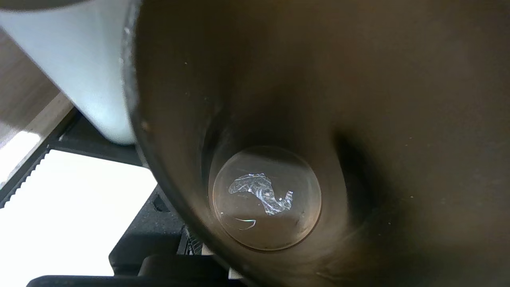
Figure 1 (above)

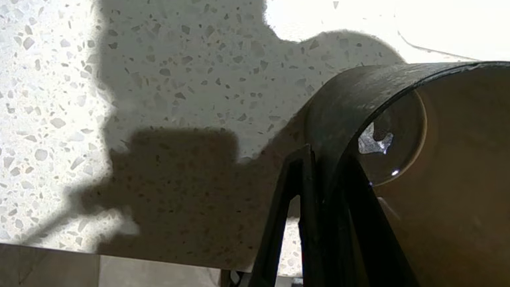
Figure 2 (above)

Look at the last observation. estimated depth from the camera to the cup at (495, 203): 15.0 cm
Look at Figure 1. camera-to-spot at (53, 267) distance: 15.3 cm
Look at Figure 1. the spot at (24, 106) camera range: 23.8 cm
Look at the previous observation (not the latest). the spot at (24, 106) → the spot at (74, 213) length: 14.1 cm
